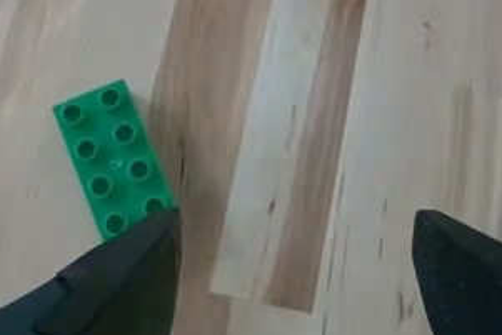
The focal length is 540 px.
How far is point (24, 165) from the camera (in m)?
0.23
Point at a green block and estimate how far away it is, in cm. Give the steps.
Location: (109, 159)
Endpoints: (77, 173), (149, 145)
Size in the image = √((149 - 77)² + (173 - 145)²) = 77 px
True size ≈ 3.0 cm
Distance = focal length · true size / size in the image = 540 · 3.0 / 77 = 21.0 cm
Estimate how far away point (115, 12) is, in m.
0.25
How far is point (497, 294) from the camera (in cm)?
7.8
